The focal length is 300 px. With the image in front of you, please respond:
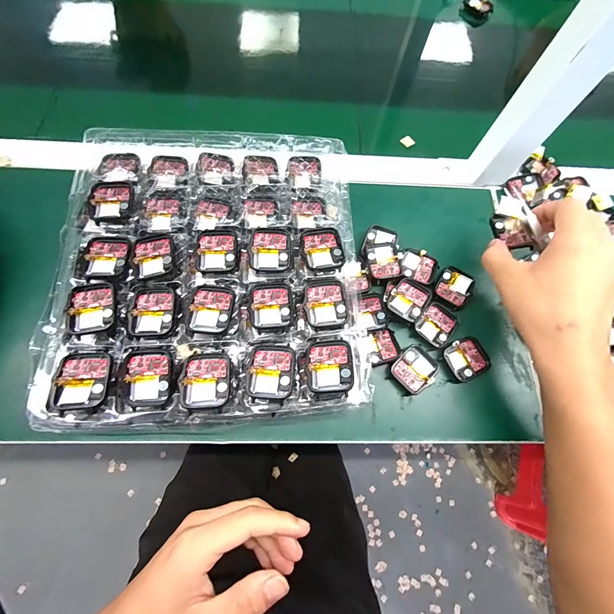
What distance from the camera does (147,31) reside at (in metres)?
0.863

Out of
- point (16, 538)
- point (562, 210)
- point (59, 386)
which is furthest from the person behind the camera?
point (16, 538)

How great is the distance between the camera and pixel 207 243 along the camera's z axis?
0.279 meters

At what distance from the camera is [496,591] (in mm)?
845

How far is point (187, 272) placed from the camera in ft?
0.898

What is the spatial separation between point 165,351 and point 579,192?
481mm

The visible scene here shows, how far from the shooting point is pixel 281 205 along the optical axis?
1.012ft

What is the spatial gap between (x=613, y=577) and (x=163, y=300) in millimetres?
394

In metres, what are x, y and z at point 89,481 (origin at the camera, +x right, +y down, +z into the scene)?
(-0.618, 0.495, 0.856)

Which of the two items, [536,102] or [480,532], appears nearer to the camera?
[536,102]

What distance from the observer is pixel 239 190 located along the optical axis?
1.008 feet

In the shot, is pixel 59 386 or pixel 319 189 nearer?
pixel 59 386

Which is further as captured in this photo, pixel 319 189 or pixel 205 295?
pixel 319 189

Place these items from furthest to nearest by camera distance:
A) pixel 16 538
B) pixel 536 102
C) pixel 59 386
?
pixel 16 538
pixel 536 102
pixel 59 386

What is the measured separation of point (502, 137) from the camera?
1.082 feet

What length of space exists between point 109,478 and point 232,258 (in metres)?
0.933

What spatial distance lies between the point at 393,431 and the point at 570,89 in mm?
351

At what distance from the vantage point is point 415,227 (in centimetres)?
35.7

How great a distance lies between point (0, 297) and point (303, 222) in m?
0.310

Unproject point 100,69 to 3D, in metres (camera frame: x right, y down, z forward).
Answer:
(-0.510, -0.585, 0.743)

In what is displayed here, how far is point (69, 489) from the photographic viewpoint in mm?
855

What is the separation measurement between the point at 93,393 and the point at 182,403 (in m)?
0.067

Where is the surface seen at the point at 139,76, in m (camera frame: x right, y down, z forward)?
(-0.515, -0.709, 0.928)
